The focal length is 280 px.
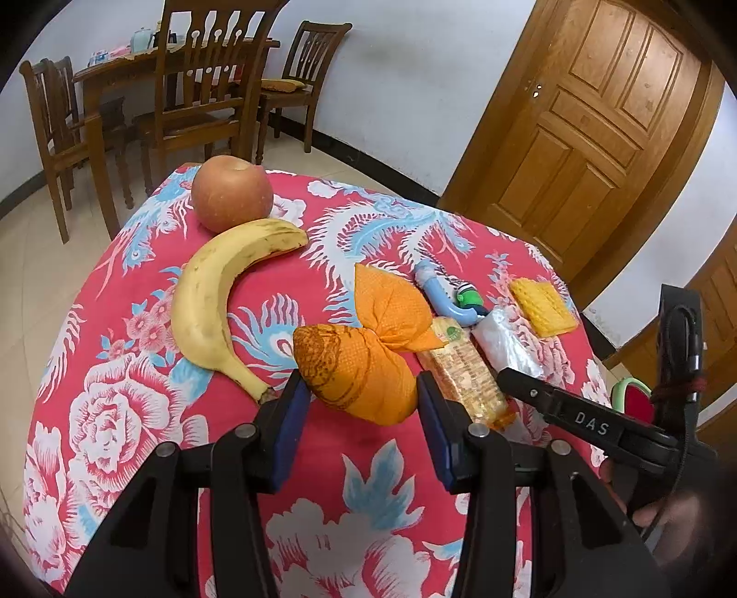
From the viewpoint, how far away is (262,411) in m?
0.088

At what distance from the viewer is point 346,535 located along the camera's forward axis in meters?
0.117

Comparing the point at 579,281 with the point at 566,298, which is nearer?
the point at 566,298

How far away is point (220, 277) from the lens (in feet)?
0.536

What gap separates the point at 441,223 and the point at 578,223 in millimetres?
1349

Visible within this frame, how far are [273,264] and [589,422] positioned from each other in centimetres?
24.3

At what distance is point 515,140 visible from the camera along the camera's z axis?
1.168 m

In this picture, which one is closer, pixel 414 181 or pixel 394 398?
pixel 394 398

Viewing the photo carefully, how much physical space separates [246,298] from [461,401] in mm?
167

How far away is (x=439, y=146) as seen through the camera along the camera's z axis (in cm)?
125.5

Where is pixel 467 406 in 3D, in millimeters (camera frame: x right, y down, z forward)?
(67, 67, 171)

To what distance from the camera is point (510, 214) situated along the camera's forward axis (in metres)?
1.408

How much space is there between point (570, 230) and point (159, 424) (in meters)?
1.706

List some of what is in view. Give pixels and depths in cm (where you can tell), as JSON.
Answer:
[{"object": "orange wrapper", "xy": [364, 363], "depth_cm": 11.0}, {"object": "green-rimmed bin", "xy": [632, 399]}, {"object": "banana", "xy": [216, 294], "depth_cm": 15.7}]

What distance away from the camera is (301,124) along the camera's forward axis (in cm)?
161.1

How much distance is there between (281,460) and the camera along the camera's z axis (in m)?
0.073

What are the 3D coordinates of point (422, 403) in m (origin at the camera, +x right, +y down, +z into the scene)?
(0.022, 0.040, 0.108)

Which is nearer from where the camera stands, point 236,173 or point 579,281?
point 236,173
